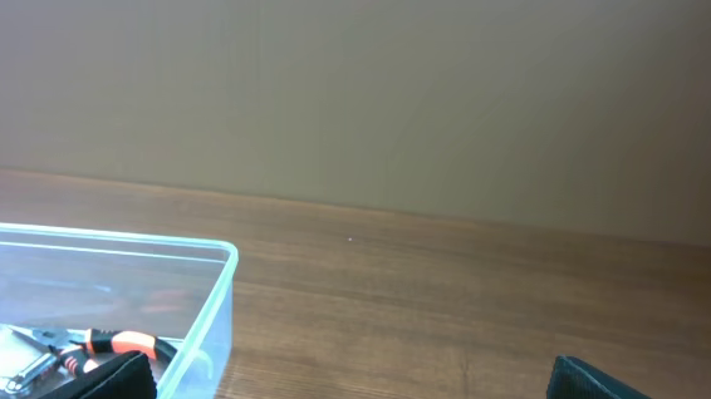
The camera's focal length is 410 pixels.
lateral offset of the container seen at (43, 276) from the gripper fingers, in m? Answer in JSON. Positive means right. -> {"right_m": -0.260}
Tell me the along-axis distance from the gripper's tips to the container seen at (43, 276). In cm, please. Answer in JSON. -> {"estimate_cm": 21.7}
